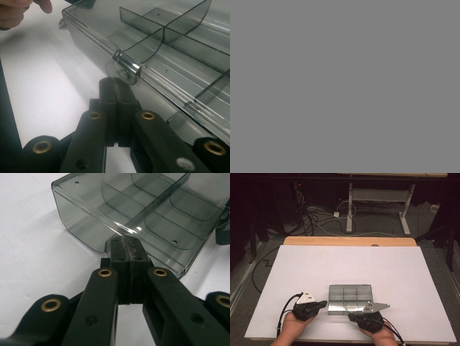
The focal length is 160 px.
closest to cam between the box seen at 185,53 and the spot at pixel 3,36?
the box seen at 185,53
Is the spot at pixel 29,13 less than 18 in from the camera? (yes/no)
yes
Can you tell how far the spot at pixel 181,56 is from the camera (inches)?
5.8 in
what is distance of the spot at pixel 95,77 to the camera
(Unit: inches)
5.9 in
